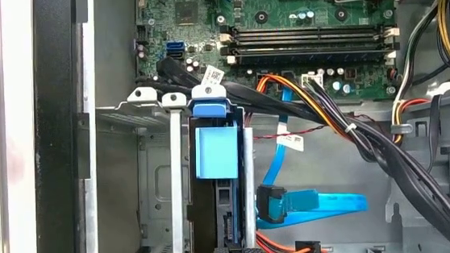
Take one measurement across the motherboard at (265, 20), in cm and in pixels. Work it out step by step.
True size: about 24.5 cm
Edge pixels: (136, 20), (395, 22)
Apparent size = sqrt((395 - 136)^2 + (22 - 20)^2) = 259 px
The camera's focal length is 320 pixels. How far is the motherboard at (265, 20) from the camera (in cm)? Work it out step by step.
Distance = focal length * true size / apparent size = 320 * 24.5 / 259 = 30.3 cm
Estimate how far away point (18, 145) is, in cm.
33.2
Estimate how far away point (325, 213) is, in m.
0.195
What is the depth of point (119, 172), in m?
0.263
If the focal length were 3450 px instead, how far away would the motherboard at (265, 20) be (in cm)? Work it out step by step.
Distance = focal length * true size / apparent size = 3450 * 24.5 / 259 = 326.4 cm
